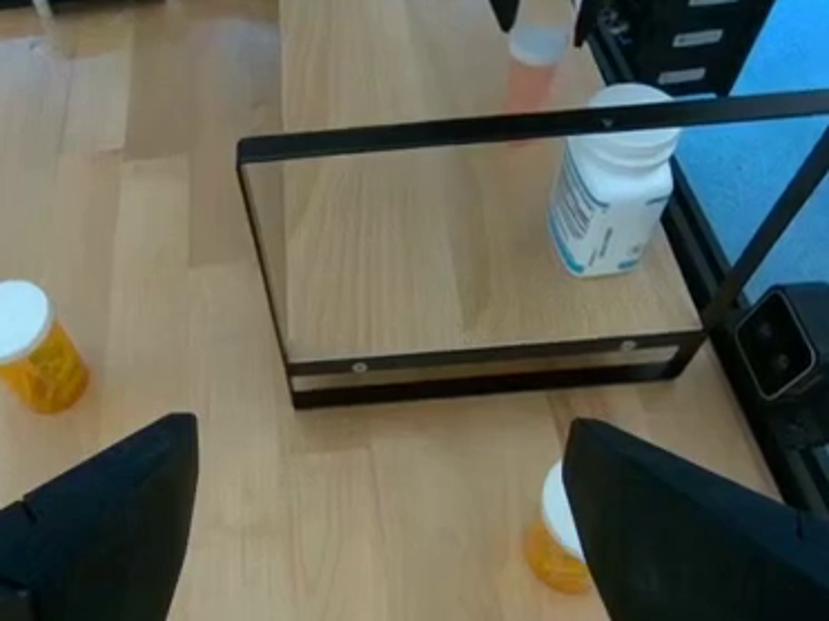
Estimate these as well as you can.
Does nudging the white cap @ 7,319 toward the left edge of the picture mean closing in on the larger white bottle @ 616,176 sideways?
no
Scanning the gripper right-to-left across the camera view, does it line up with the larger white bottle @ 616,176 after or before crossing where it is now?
before
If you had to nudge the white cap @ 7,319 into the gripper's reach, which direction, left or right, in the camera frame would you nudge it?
right
